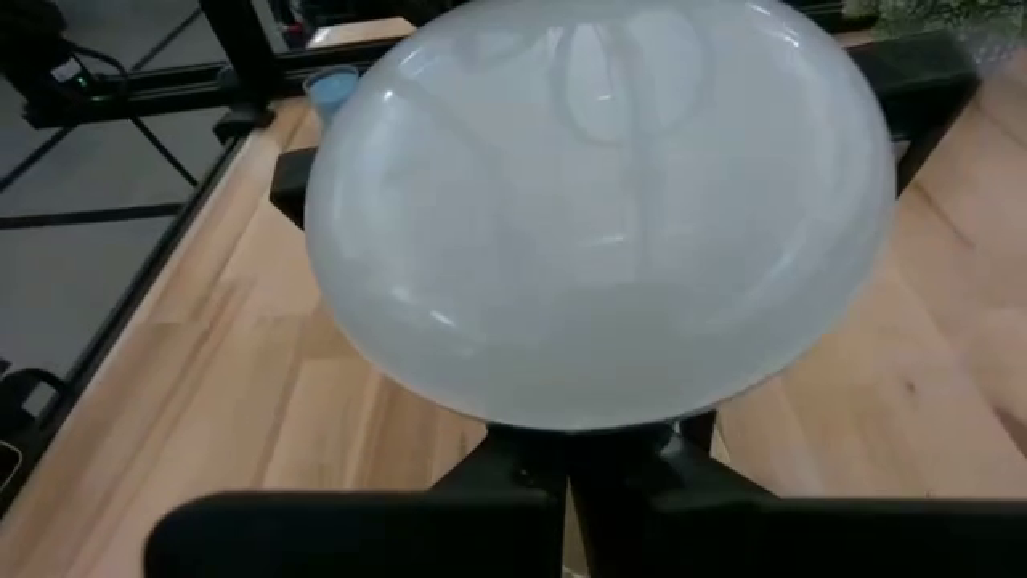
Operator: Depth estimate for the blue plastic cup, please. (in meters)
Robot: 0.474
